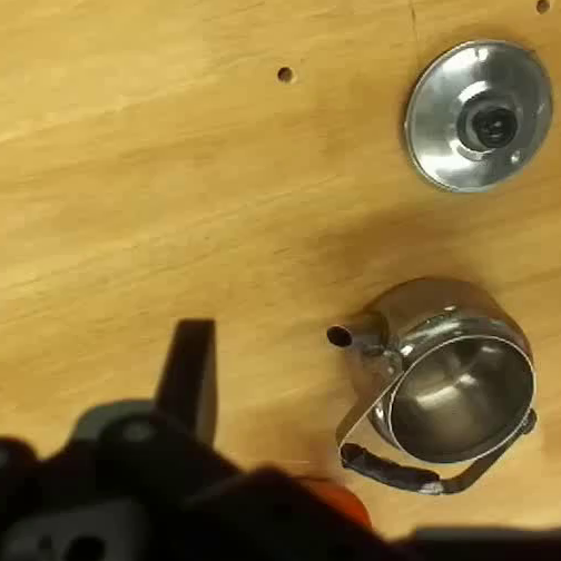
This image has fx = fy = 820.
> 22 cm: is the silver lid wider than that?
no
